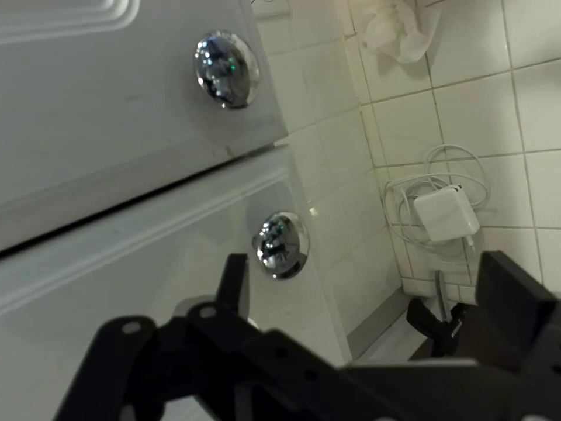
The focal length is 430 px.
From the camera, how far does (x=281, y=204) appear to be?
0.686ft

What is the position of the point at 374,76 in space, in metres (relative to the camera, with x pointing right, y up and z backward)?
(0.151, 0.215, -0.686)

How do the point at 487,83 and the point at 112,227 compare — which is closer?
the point at 112,227

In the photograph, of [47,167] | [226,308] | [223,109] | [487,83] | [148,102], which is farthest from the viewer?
[487,83]

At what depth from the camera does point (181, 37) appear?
17.5 cm

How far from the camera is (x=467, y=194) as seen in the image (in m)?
0.655

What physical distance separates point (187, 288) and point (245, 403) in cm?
8.7

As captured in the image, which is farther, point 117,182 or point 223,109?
point 223,109

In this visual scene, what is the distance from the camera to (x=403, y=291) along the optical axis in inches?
32.48

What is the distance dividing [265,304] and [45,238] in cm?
9.8

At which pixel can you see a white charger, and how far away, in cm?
[447,213], 65.8 cm

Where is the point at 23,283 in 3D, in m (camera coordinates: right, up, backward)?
(-0.085, -0.024, -0.142)

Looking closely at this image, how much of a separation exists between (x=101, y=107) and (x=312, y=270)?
0.419ft

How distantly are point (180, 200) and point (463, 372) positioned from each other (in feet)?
0.409

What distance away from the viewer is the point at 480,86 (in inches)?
22.82

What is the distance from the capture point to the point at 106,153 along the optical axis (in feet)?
0.509

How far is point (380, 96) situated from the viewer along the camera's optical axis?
0.694 m

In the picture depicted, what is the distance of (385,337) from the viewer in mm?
759
